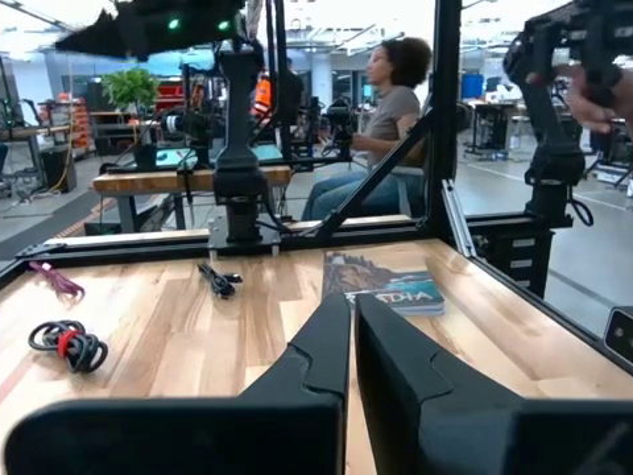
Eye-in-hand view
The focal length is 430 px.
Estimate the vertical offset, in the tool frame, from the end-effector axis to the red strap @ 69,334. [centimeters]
It's 19.1cm down in the gripper's frame.

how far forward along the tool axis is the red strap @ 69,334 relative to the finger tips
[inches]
Approximately 11.4in.

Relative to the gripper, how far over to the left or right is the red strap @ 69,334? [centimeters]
Should be 27.8cm to the left.

